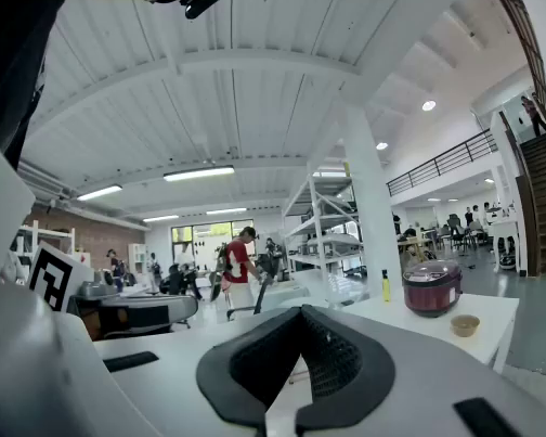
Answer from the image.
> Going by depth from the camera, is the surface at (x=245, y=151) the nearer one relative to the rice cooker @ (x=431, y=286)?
No
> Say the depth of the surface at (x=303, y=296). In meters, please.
1.880 m
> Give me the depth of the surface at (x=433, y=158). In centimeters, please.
433.8 cm
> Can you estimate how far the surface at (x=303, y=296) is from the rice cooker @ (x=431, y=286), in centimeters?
161.8 cm
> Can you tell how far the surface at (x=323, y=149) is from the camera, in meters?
2.325 m
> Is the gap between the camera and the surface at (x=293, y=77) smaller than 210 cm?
Yes
